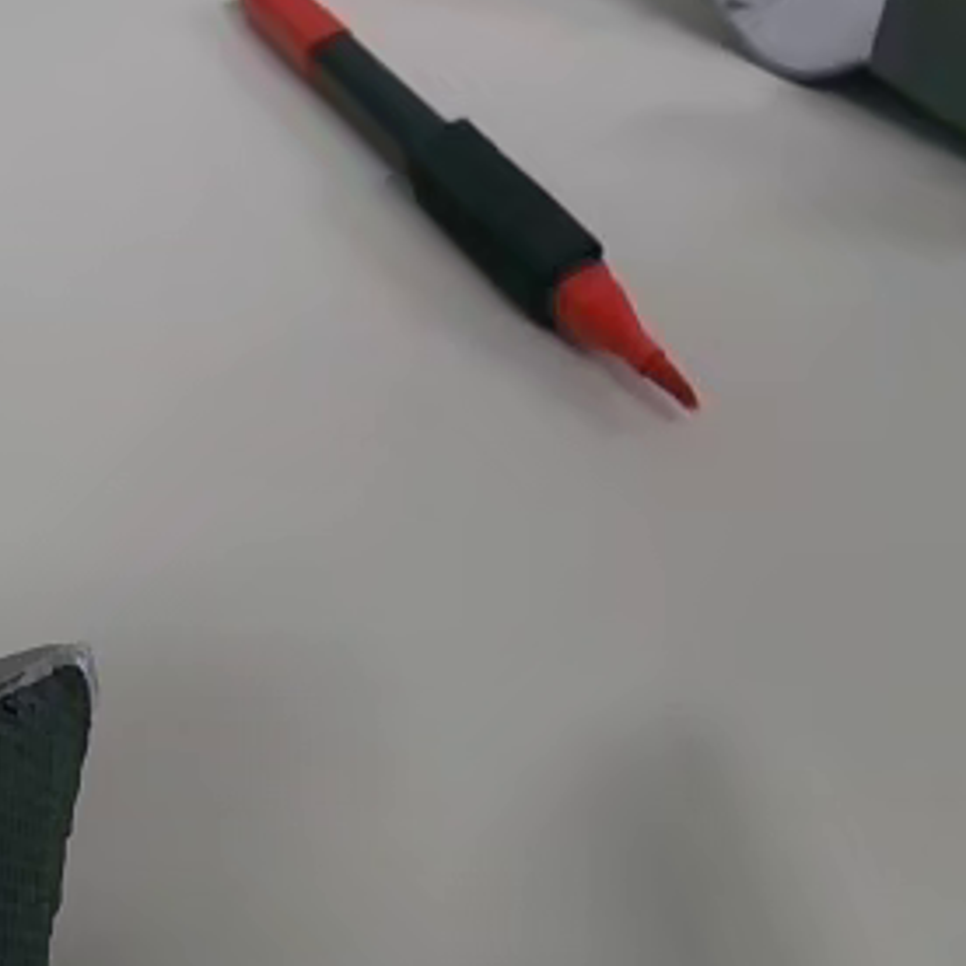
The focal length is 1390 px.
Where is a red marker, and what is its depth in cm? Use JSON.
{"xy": [491, 208], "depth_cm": 21.4}
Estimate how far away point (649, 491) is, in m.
0.19
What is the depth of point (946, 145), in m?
0.23
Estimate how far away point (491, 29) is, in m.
0.26
